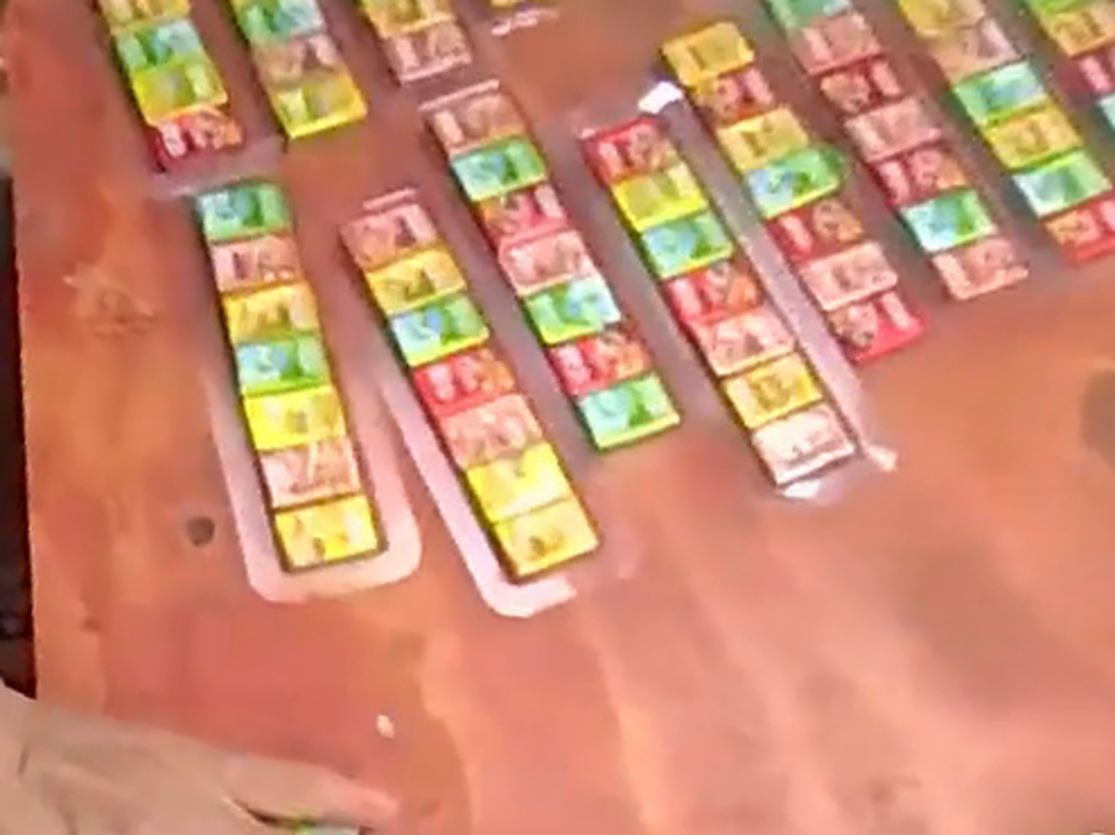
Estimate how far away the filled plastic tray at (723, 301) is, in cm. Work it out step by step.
Edges: (606, 121), (836, 485)
Physical span ≈ 12.3 cm
Span in pixels = sqrt((836 - 606)^2 + (485 - 121)^2) = 431 px
Focal length ≈ 1550 px
Distance from the camera = focal length * physical span / span in pixels = 1550 * 12.3 / 431 = 44.2 cm
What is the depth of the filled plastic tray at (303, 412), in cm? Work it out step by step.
Edges: (247, 174), (340, 588)
Physical span ≈ 11.8 cm
Span in pixels = sqrt((340 - 247)^2 + (588 - 174)^2) = 424 px
Distance from the camera = focal length * physical span / span in pixels = 1550 * 11.8 / 424 = 43.1 cm
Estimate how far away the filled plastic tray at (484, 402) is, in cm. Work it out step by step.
Edges: (388, 197), (554, 584)
Physical span ≈ 11.7 cm
Span in pixels = sqrt((554 - 388)^2 + (584 - 197)^2) = 421 px
Distance from the camera = focal length * physical span / span in pixels = 1550 * 11.7 / 421 = 43.1 cm
